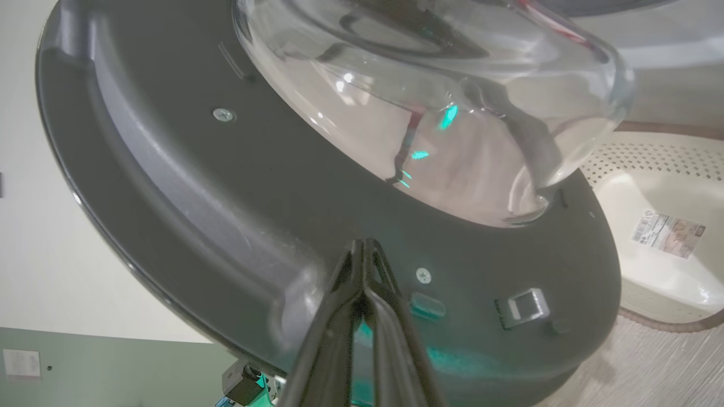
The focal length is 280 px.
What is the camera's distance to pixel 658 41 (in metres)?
0.267

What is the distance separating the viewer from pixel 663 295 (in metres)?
0.415

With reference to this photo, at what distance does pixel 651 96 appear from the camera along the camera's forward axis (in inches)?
13.22

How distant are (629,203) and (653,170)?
3.16 inches

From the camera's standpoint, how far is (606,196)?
52.4 cm

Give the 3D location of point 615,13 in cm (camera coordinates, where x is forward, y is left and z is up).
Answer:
(26.3, -25.5, 21.7)

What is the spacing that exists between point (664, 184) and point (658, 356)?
0.278 meters

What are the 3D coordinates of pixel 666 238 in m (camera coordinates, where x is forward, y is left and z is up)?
(0.431, -0.492, -0.017)

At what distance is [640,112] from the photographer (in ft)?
1.239

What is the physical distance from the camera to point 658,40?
265mm

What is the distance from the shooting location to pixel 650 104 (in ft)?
1.151

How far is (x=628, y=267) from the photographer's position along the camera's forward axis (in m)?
0.469

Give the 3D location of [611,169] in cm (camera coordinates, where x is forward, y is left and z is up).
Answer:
(48.1, -44.2, 10.4)

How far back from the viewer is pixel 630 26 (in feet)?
0.879
